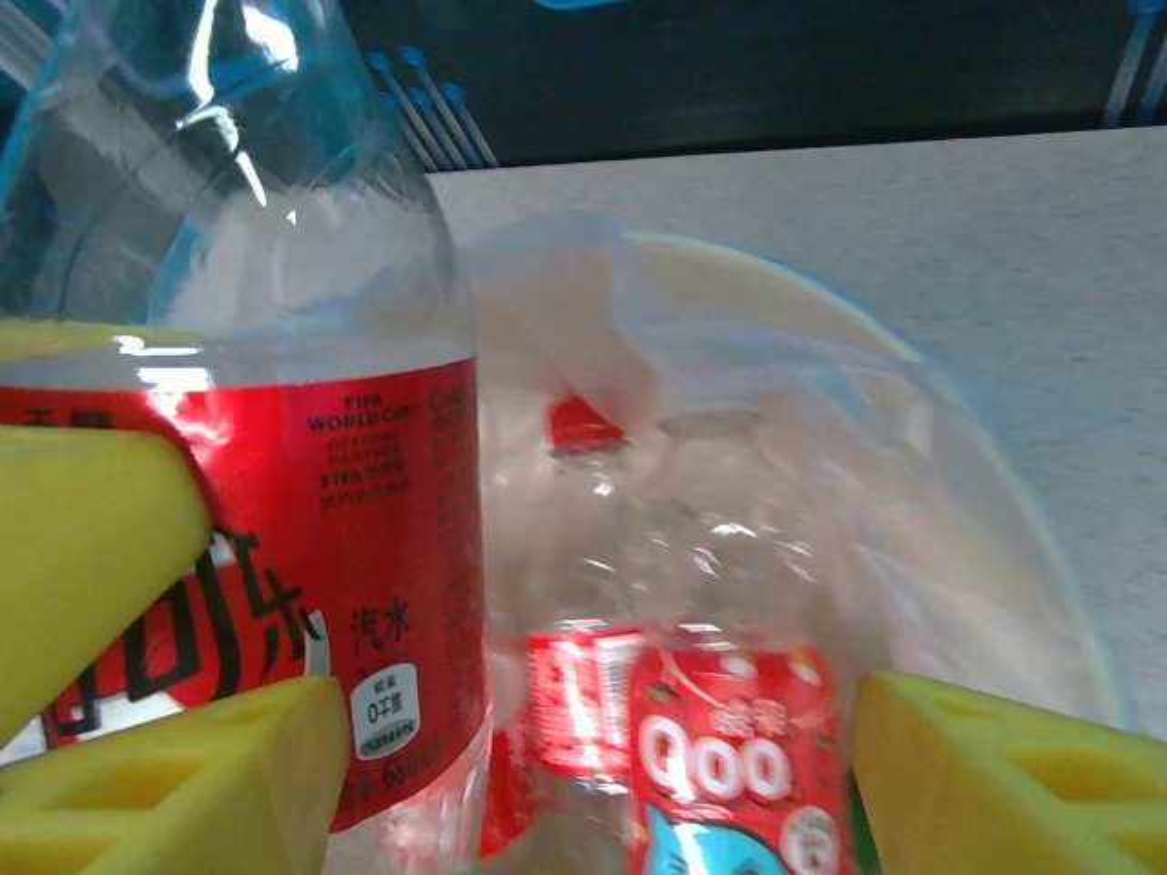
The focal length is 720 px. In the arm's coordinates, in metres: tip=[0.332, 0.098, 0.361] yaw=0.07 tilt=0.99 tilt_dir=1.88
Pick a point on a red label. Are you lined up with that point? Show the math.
Red label: at (739, 792)
Where the gripper would land if lowered straight down: (740, 765)
Error right in the image: about -0.001 m
Error up in the image: about -0.006 m
Image right, in the arm's axes = (cos(yaw), sin(yaw)) = (cos(0.07), sin(0.07)) = (0.998, 0.070)
Image up, in the arm's axes = (-sin(yaw), cos(yaw)) = (-0.070, 0.998)
Move = error right * image right + error up * image up = -0.001 * (0.998, 0.070) + (-0.006) * (-0.070, 0.998) = (-0.001, -0.006) m
Target = tip + move = (0.332, 0.098) + (-0.001, -0.006) = (0.331, 0.092) m
Distance to move = sqrt((-0.001)^2 + (-0.006)^2) = 0.006 m
Lined up (within 0.02 m)? 0.006 < 0.02, so yes
